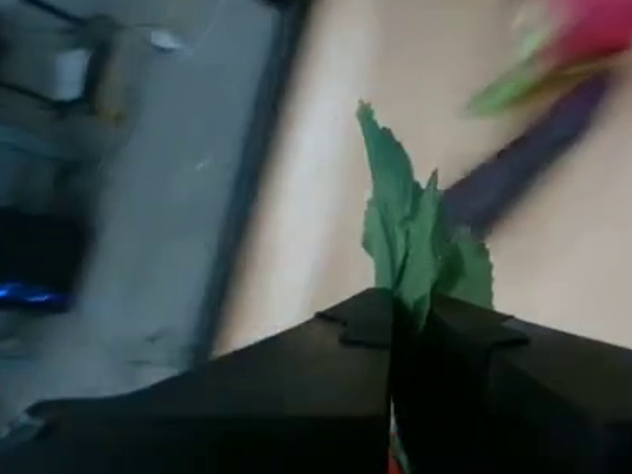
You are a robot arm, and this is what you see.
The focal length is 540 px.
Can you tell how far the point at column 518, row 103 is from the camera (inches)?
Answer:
Roughly 13.9 in
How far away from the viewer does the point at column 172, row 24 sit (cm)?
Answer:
Roughly 245.7 cm
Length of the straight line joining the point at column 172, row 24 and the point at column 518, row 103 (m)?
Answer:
Roughly 2.412 m
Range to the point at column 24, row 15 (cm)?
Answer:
Roughly 254.4 cm
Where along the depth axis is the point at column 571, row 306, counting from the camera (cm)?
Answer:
Roughly 31.7 cm
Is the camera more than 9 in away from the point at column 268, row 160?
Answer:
Yes
